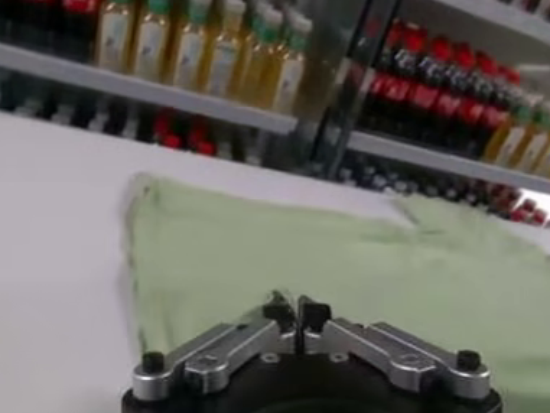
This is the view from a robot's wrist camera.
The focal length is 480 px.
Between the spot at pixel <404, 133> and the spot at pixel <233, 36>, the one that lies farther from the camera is the spot at pixel <404, 133>.
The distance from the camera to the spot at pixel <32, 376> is 23.4cm.
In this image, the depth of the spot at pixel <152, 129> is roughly 110.0cm.
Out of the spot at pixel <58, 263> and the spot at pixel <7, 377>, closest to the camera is the spot at pixel <7, 377>.
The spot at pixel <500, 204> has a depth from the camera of 142.8cm.
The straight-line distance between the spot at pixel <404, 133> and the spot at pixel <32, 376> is 103.7cm.
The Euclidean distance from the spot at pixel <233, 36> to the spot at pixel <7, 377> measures 82.8cm.
